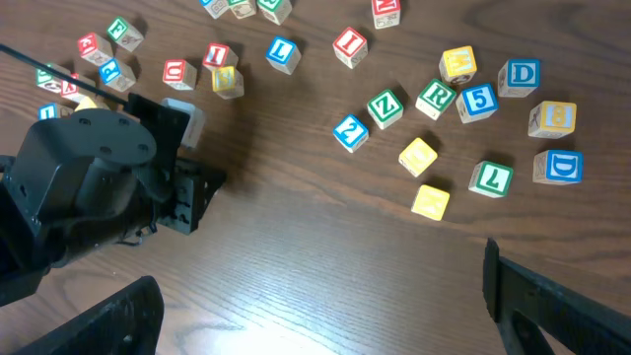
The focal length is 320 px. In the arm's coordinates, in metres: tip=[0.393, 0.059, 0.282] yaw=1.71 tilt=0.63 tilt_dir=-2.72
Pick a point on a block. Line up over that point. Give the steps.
Block: at (553, 114)
Going straight down, the gripper lands at: (362, 247)
Error right in the picture ≈ 0.198 m
Error up in the picture ≈ 0.135 m
Picture right, in the arm's axes = (cos(yaw), sin(yaw)) = (cos(1.71), sin(1.71)) = (-0.139, 0.990)
Picture up, in the arm's axes = (-sin(yaw), cos(yaw)) = (-0.990, -0.139)
Move = error right * picture right + error up * picture up = 0.198 * (-0.139, 0.990) + 0.135 * (-0.990, -0.139) = (-0.161, 0.177) m
New position = tip + move = (0.393, 0.059) + (-0.161, 0.177) = (0.232, 0.236) m
Distance to move = sqrt((-0.161)^2 + 0.177^2) = 0.239 m
Lined up before the move (within 0.02 m)? 0.239 >= 0.02, so no
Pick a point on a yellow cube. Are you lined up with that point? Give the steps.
Yellow cube: at (432, 198)
Going straight down, the gripper lands at: (362, 247)
Error right in the picture ≈ 0.076 m
Error up in the picture ≈ 0.053 m
Picture right, in the arm's axes = (cos(yaw), sin(yaw)) = (cos(1.71), sin(1.71)) = (-0.139, 0.990)
Picture up, in the arm's axes = (-sin(yaw), cos(yaw)) = (-0.990, -0.139)
Move = error right * picture right + error up * picture up = 0.076 * (-0.139, 0.990) + 0.053 * (-0.990, -0.139) = (-0.063, 0.068) m
New position = tip + move = (0.393, 0.059) + (-0.063, 0.068) = (0.330, 0.127) m
Distance to move = sqrt((-0.063)^2 + 0.068^2) = 0.093 m
Lined up (within 0.02 m)? 0.093 >= 0.02, so no
